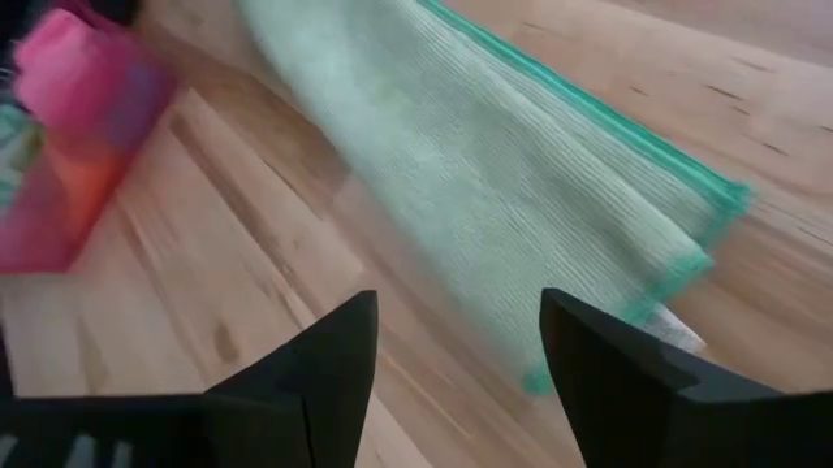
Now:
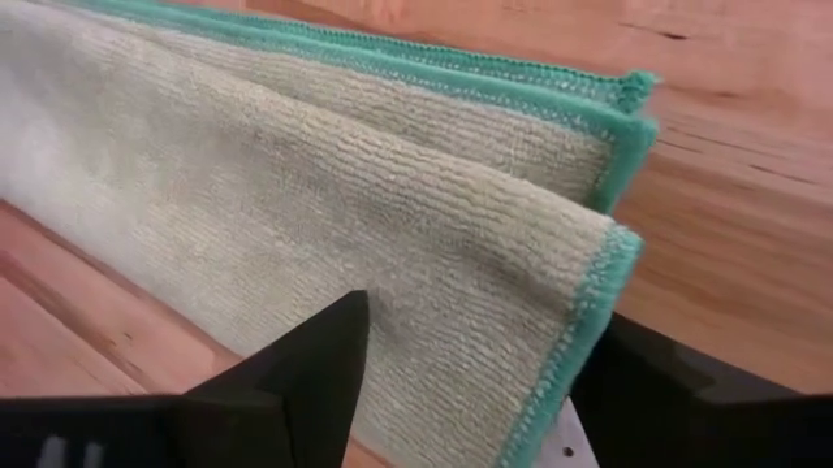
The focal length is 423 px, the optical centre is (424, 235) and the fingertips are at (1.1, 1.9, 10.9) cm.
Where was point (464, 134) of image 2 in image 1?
[632, 172]
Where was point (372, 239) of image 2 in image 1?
[551, 204]
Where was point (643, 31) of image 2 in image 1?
[754, 142]
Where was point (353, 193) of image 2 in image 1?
[554, 173]
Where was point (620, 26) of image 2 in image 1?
[739, 135]
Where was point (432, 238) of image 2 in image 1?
[591, 214]
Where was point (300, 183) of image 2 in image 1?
[519, 155]
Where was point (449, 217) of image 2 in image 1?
[608, 207]
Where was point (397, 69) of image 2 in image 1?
[602, 121]
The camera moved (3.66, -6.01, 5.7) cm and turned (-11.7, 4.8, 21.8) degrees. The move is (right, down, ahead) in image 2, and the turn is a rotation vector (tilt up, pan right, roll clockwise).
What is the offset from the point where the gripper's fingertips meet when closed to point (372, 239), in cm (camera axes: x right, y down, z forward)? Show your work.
In image 1: (551, 204)
Lens distortion: small
With the camera's turn undone = (551, 204) rotated by (11.7, -4.8, -21.8) degrees = (481, 78)
Disparity in y = 78 - 239 = -161 px
Pixels from centre = 78 - 235 = -157 px
Depth = (focal length · move down - pixels from centre · move ahead) / disparity = (423 · (-6.01) - (-157) · 5.7) / (-161) = (-2542.23 - (-894.9)) / (-161) = -1647.33 / (-161) = 10.2 cm
Right of the camera = (x - centre x) · depth / focal length = (372 - 424) · 10.2 / 423 = -1.3 cm
Down from the camera = (y - centre y) · depth / focal length = (239 - 235) · 10.2 / 423 = 0.1 cm
From the fingertips = (right, down, depth) - fingertips = (-1.3, 0.1, 10.2) - (1.1, 1.9, 10.9) = (-2.4, -1.8, -0.7) cm
Would closing now pinch that exact spot? no
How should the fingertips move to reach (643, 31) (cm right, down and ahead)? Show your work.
In image 1: (754, 142)
Lens distortion: small
With the camera's turn undone = (754, 142) rotated by (11.7, -4.8, -21.8) degrees = (654, -62)
Disparity in y = -62 - 31 = -93 px
Pixels from centre = -62 - 235 = -297 px
Depth = (focal length · move down - pixels from centre · move ahead) / disparity = (423 · (-6.01) - (-297) · 5.7) / (-93) = (-2542.23 - (-1692.9)) / (-93) = -849.33 / (-93) = 9.1 cm
Right of the camera = (x - centre x) · depth / focal length = (643 - 424) · 9.1 / 423 = 4.7 cm
Down from the camera = (y - centre y) · depth / focal length = (31 - 235) · 9.1 / 423 = -4.4 cm
From the fingertips = (right, down, depth) - fingertips = (4.7, -4.4, 9.1) - (1.1, 1.9, 10.9) = (3.6, -6.3, -1.8) cm
Would closing now pinch that exact spot? no
